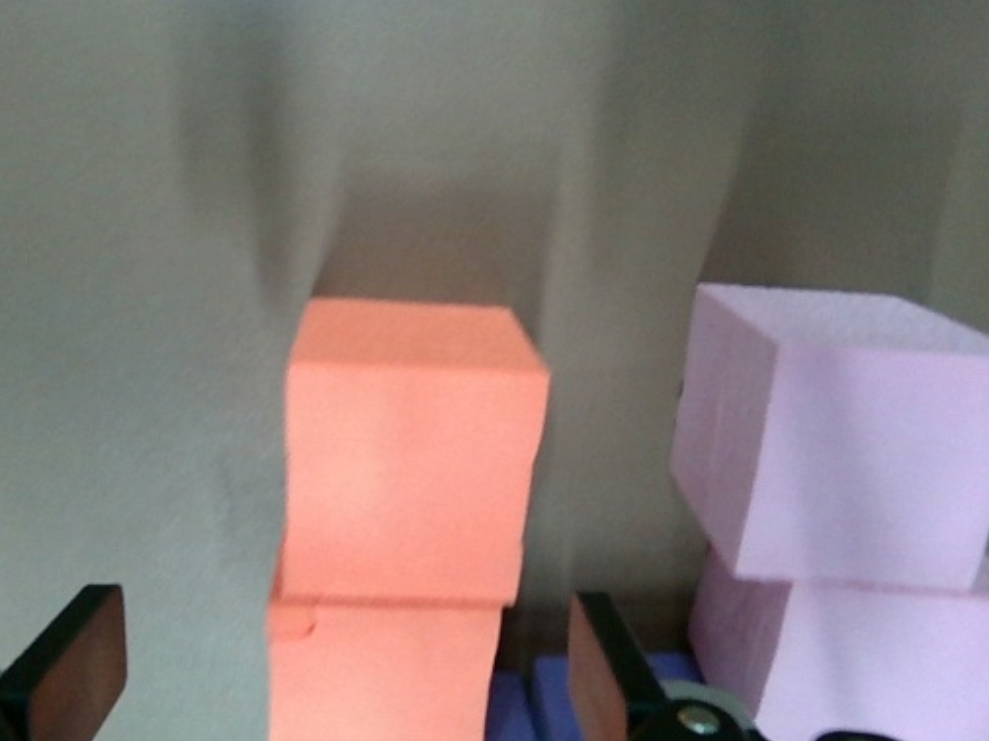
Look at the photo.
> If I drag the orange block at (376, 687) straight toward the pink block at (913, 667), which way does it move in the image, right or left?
right
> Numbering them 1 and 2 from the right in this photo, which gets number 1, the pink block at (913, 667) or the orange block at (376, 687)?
the pink block
